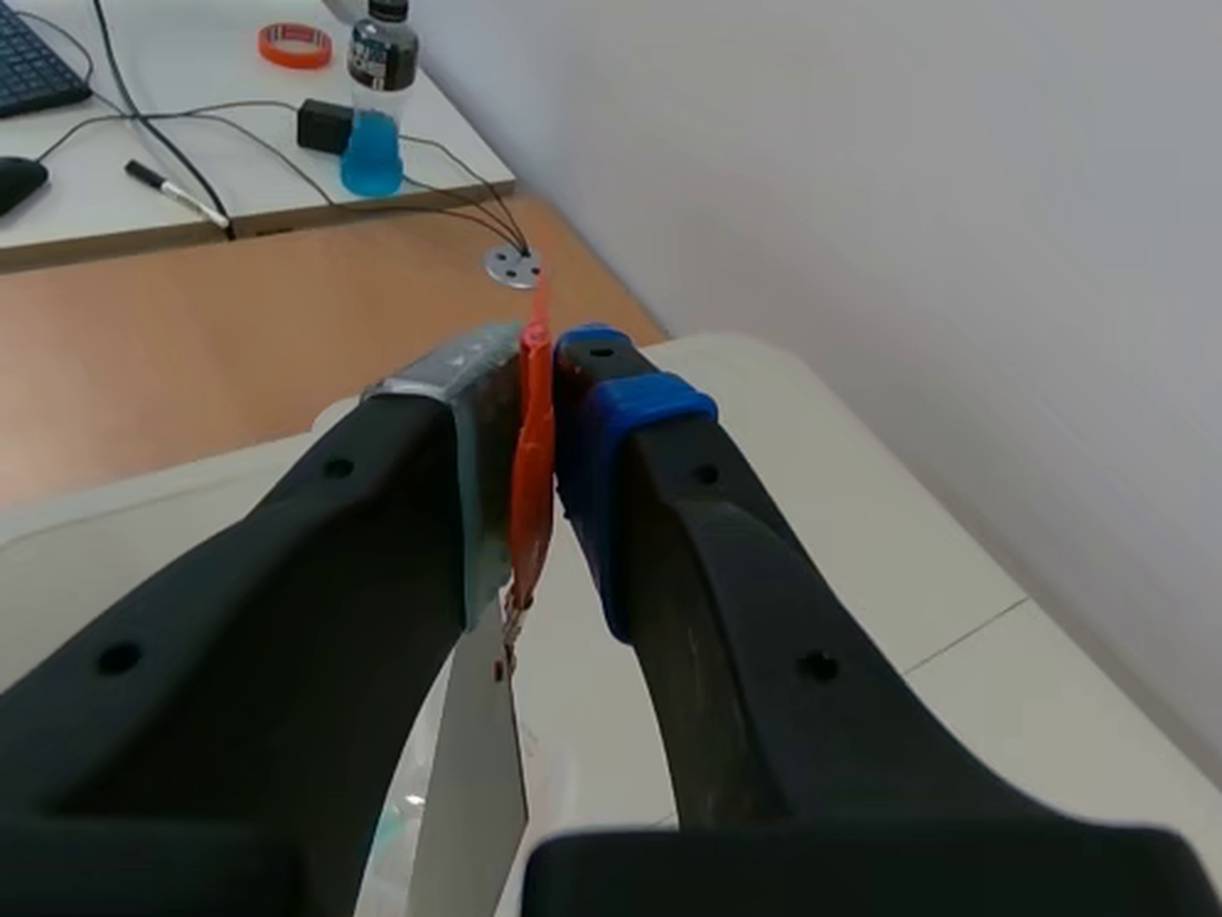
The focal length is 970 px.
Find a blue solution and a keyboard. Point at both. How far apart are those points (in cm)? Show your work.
Blue solution: pixel (370, 165), depth ≈ 107.7 cm
Keyboard: pixel (3, 72), depth ≈ 104.7 cm
Gap in the image plane ≈ 41.2 cm
Depth gap = 107.7 - 104.7 = 3.0 cm
Distance = √(gap in the image plane² + depth gap²) = √(41.2² + 3.0²) = 41.3 cm
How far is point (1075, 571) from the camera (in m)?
0.71
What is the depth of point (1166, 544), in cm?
64.8
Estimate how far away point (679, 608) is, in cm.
8.3
